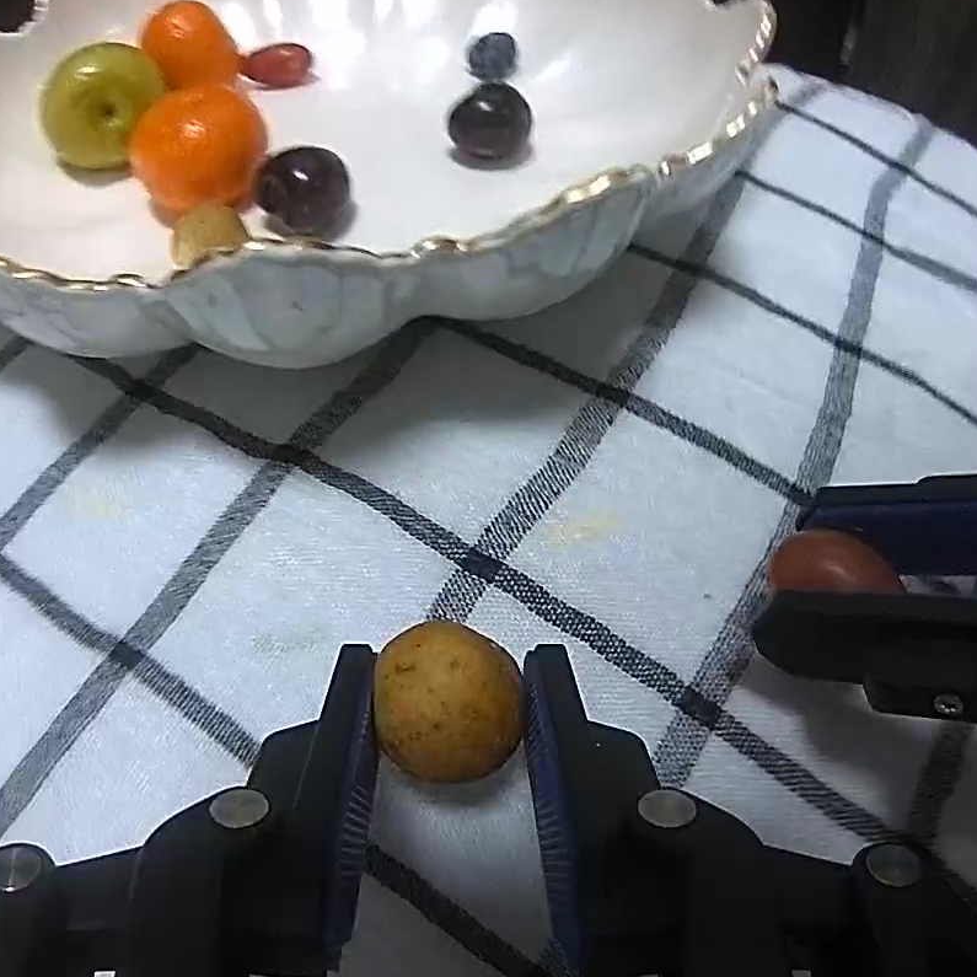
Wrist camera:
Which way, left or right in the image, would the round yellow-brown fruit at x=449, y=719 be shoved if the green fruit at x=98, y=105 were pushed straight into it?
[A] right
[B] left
A

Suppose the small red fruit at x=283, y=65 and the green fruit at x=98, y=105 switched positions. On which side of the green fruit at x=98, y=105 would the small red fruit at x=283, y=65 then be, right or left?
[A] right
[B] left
B

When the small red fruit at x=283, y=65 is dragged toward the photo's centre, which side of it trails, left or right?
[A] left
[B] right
A

